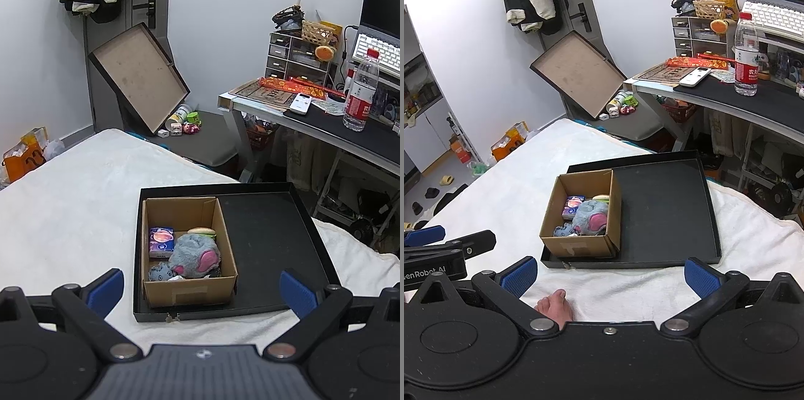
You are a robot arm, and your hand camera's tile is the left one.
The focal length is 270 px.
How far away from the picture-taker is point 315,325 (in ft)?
0.22

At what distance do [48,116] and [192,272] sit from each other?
1.64 metres

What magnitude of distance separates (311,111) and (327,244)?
35.2 centimetres

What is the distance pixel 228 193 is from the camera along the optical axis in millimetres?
720

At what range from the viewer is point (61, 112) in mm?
1633

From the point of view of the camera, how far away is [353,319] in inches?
3.20

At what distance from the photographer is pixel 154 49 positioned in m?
1.07

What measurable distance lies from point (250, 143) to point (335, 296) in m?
0.92

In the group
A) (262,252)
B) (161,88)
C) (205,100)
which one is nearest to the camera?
(262,252)

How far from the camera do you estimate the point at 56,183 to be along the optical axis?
29.32 inches

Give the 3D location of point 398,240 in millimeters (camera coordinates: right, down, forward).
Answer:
(754, 147, 812)

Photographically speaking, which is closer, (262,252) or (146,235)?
(146,235)

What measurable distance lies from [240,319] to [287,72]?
0.80 metres

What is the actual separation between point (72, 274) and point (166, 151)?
1.677 feet

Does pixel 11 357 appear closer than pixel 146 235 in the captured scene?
Yes

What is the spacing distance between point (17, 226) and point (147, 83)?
0.75m

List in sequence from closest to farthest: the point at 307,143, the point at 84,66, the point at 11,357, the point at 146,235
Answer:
1. the point at 11,357
2. the point at 146,235
3. the point at 307,143
4. the point at 84,66

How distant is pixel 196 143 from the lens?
101.0 centimetres

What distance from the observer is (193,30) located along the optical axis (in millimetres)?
1101

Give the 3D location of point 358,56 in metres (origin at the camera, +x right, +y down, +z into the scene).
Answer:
(0.442, -0.409, 0.585)

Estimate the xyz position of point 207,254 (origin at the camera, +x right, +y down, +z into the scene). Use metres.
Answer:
(0.013, 0.099, 0.484)

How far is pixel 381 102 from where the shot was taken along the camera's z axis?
2.327ft
